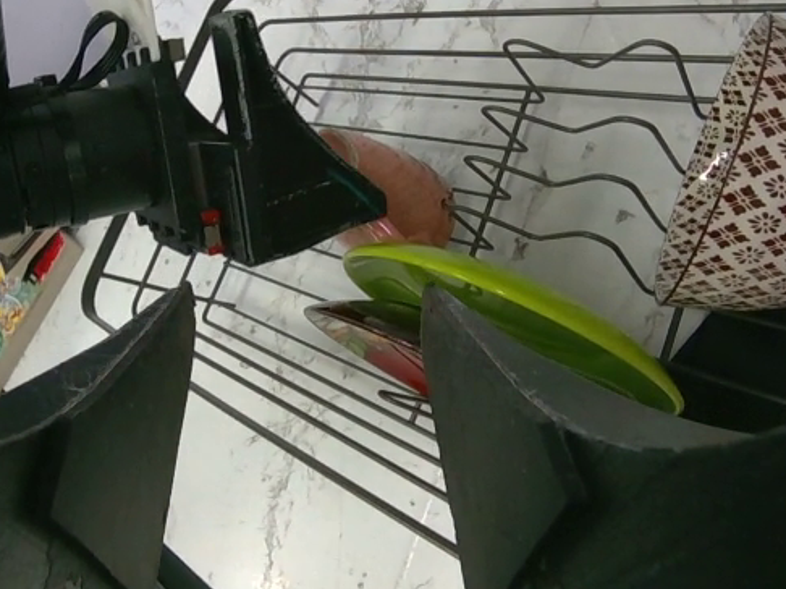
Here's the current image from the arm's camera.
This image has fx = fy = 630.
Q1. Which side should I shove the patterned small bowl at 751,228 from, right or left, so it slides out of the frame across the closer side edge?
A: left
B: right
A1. A

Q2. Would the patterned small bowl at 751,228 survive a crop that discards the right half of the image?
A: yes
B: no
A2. B

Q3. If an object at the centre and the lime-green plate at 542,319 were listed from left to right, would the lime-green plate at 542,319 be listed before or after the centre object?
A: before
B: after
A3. B

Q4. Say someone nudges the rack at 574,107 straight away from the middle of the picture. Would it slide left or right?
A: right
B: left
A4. A

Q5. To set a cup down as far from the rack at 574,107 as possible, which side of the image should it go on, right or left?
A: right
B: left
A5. B

